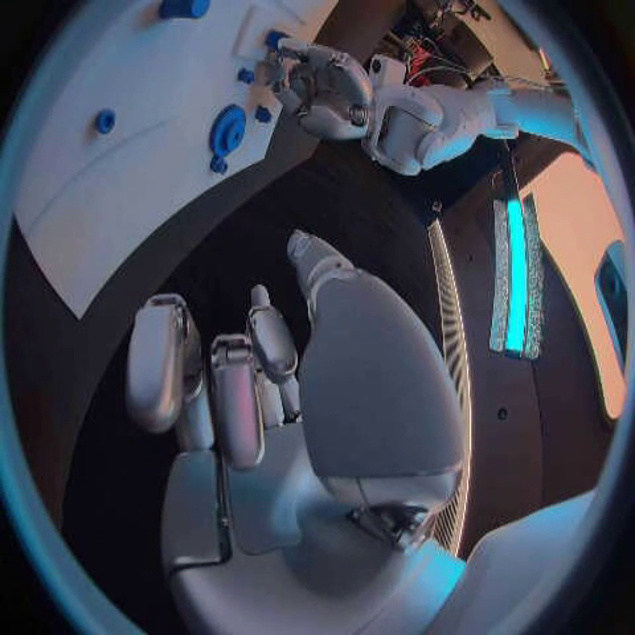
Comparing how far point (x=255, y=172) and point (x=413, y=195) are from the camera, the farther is point (x=413, y=195).
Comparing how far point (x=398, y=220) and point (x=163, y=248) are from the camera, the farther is point (x=398, y=220).
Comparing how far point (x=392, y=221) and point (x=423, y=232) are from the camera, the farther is point (x=423, y=232).
